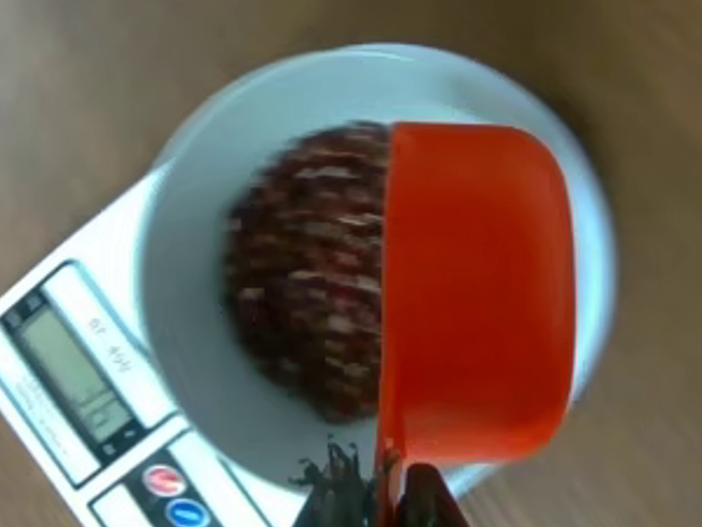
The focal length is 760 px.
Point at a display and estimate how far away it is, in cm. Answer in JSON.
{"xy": [97, 406], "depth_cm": 27.3}
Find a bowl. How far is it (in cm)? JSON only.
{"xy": [288, 97], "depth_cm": 21.6}
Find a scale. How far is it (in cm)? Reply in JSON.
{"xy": [183, 516], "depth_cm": 26.9}
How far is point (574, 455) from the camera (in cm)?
27.6
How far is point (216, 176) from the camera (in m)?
0.224
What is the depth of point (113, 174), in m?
0.293
